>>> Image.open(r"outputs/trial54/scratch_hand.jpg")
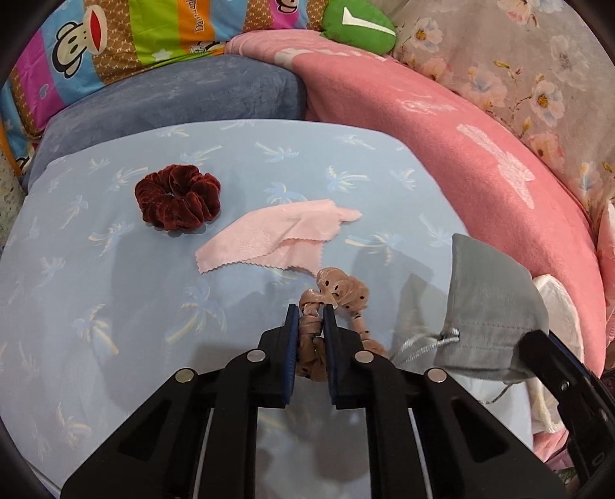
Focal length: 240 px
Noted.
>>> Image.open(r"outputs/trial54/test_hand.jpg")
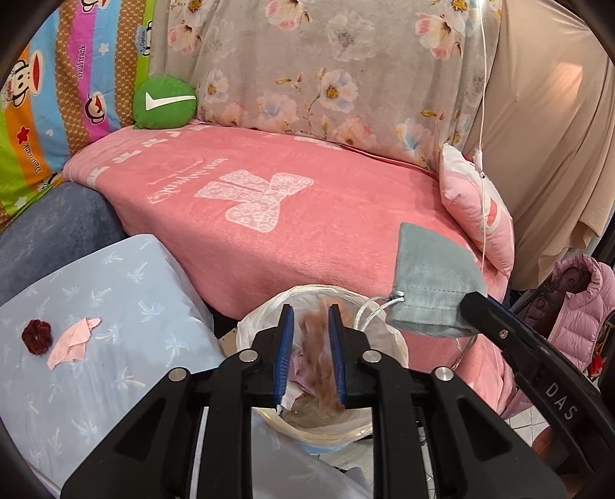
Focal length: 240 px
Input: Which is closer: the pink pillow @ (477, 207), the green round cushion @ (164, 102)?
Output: The pink pillow
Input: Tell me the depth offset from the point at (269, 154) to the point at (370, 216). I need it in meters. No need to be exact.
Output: -0.17 m
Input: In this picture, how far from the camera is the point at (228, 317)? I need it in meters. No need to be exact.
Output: 0.53 m
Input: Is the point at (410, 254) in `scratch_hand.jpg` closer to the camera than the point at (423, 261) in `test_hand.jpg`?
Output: No
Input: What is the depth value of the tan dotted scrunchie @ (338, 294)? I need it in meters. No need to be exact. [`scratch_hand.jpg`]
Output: 0.13 m
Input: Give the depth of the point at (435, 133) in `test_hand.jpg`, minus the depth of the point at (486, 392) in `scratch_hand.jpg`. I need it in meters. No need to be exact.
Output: 0.59 m
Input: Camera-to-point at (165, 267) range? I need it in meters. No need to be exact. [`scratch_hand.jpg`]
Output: 0.16 m
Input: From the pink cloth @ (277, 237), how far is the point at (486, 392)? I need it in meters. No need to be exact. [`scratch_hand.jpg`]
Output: 0.24 m
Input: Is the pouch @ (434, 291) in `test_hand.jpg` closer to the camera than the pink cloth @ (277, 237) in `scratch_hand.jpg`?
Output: Yes
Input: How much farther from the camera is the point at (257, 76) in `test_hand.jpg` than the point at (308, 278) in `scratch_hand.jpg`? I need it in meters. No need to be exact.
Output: 0.60 m
